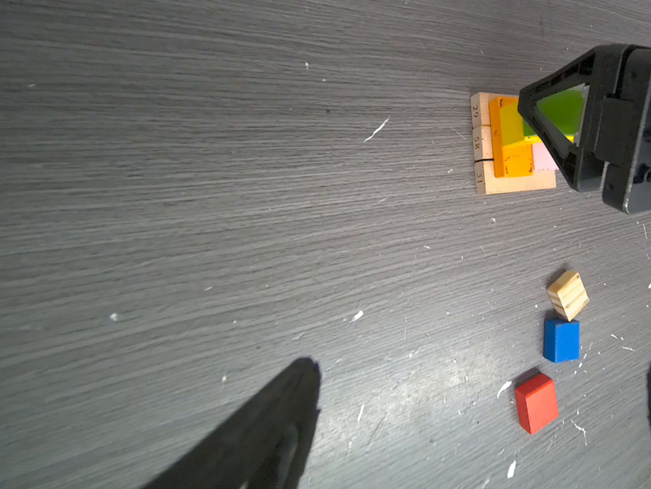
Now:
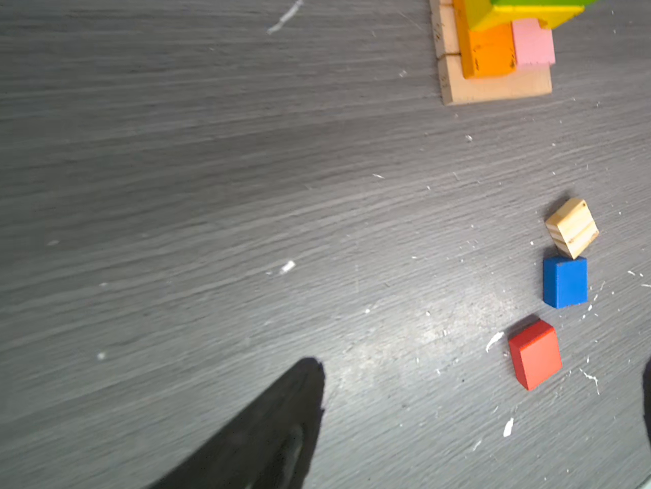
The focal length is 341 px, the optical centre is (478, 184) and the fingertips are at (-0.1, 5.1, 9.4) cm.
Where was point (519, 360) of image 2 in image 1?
[524, 406]
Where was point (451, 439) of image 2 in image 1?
[466, 475]
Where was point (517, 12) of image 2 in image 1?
[540, 140]
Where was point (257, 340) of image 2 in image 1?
[330, 374]
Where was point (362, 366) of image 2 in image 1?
[402, 402]
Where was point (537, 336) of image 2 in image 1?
[538, 387]
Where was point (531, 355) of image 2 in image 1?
[534, 402]
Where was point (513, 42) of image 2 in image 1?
[532, 155]
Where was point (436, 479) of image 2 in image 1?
out of view
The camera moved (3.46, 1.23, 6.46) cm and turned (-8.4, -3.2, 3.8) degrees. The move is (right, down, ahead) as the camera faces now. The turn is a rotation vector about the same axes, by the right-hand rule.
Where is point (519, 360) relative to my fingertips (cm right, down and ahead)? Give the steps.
In image 1: (524, 406)
Lens distortion: small
Without the rotation = (524, 406) rotated by (8.4, 3.2, -3.8) degrees = (551, 339)
Disparity in x = 551 − 519 = 32 px
Pixels from centre = 551 − 478 = 73 px
Depth = (focal length × move right − pixels from centre × move ahead) / disparity = (341 × 3.46 − 73 × 6.46) / 32 = (1179.86 − 471.58) / 32 = 708.28 / 32 = 22.1 cm
Right of the camera ≈ 2.7 cm
Down from the camera ≈ 10.7 cm
Offset = (right, down, depth) − fingertips = (2.7, 10.7, 22.1) − (-0.1, 5.1, 9.4) = (2.8, 5.6, 12.7) cm
Would the fingertips close on that exact spot? no
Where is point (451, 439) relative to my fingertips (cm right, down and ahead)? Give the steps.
In image 1: (466, 475)
Lens distortion: small
Without the rotation = (466, 475) rotated by (8.4, 3.2, -3.8) degrees = (501, 398)
Disparity in x = 501 − 451 = 50 px
Pixels from centre = 501 − 478 = 23 px
Depth = (focal length × move right − pixels from centre × move ahead) / disparity = (341 × 3.46 − 23 × 6.46) / 50 = (1179.86 − 148.58) / 50 = 1031.28 / 50 = 20.6 cm
Right of the camera ≈ -1.6 cm
Down from the camera ≈ 14.4 cm
Offset = (right, down, depth) − fingertips = (-1.6, 14.4, 20.6) − (-0.1, 5.1, 9.4) = (-1.5, 9.3, 11.2) cm
Would the fingertips close on that exact spot? no
